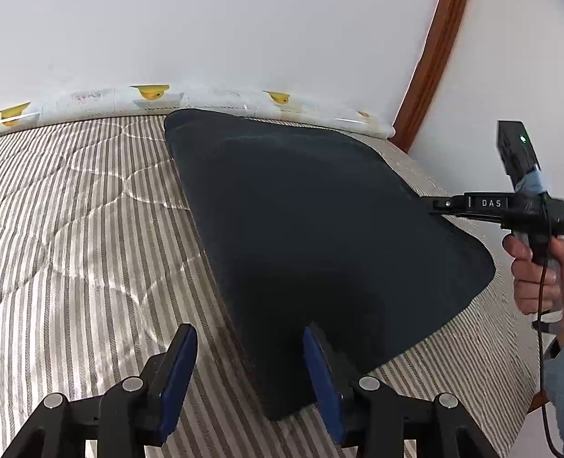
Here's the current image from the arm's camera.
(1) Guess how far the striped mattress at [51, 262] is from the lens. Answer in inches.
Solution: That's 7 in.
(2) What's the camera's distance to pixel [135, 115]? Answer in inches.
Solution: Its depth is about 16 in.
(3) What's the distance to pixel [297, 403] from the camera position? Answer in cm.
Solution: Roughly 13 cm.
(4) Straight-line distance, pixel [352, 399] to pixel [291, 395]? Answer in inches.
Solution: Around 3 in, point to point.
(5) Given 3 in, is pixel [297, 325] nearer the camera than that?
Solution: no
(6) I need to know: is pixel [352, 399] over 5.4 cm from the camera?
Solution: yes
